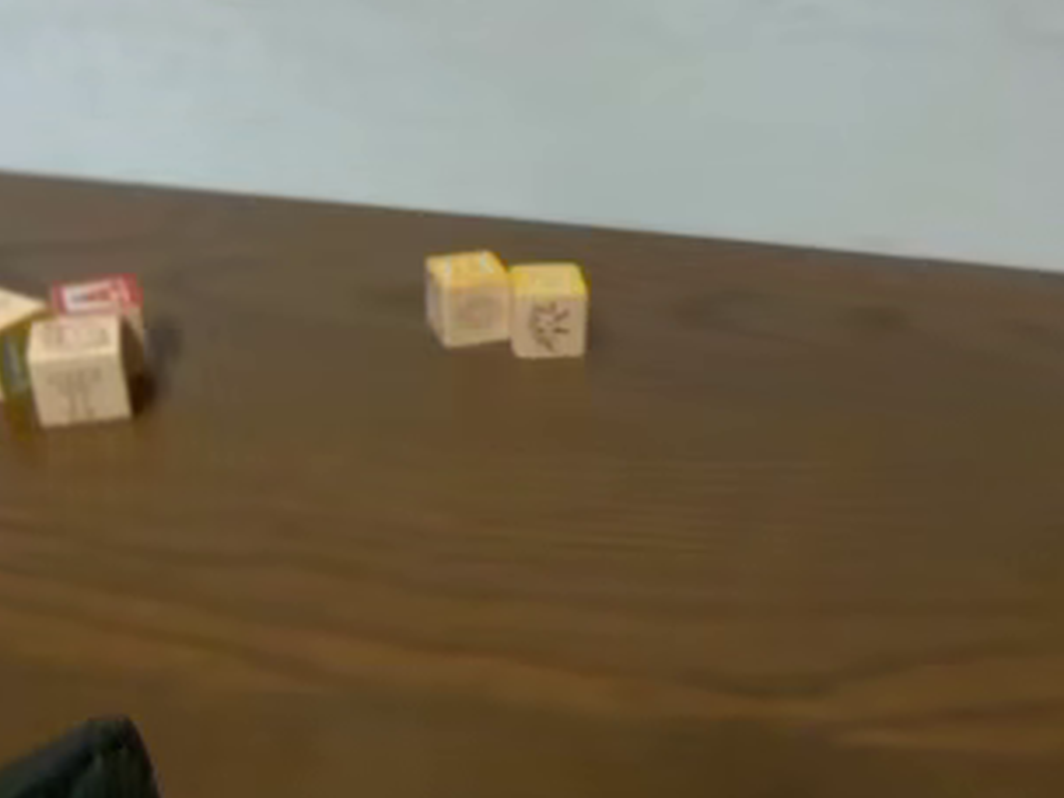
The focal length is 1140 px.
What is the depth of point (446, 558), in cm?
36.6
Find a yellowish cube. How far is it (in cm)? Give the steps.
Pixel: (544, 281)
Opposite edges: (549, 264), (549, 355)
Size in pixels = 355 − 264 = 91 px
Real size ≈ 3.8 cm
Distance from the camera = focal length × real size ÷ size in pixels = 1140 × 3.8 ÷ 91 = 47.6 cm
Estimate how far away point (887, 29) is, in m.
0.546
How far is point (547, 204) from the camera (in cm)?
59.9
